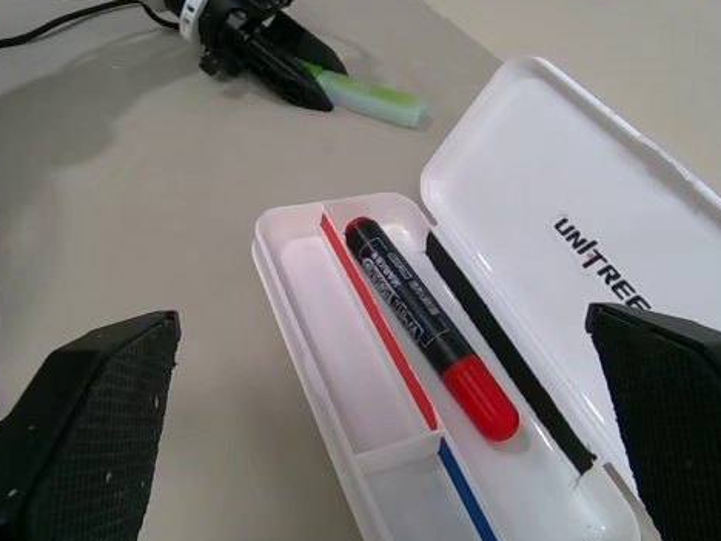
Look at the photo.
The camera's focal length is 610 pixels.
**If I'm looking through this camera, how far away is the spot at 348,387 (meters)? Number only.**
0.250

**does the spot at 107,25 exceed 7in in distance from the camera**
yes

